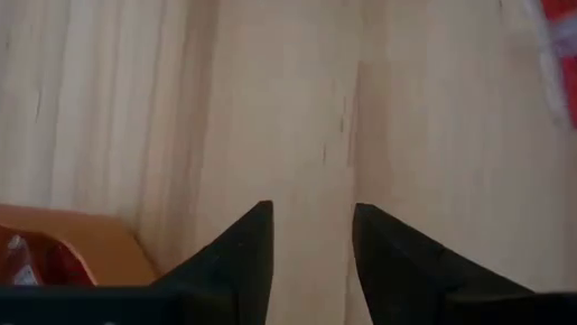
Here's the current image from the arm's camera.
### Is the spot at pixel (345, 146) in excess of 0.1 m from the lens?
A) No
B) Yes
B

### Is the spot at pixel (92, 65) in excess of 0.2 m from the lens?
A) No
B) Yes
B

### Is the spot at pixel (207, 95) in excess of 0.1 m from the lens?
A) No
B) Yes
B

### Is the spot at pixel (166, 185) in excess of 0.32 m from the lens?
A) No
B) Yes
A

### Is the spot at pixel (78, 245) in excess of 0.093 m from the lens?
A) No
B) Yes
B

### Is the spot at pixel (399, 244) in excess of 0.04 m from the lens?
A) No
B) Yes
B

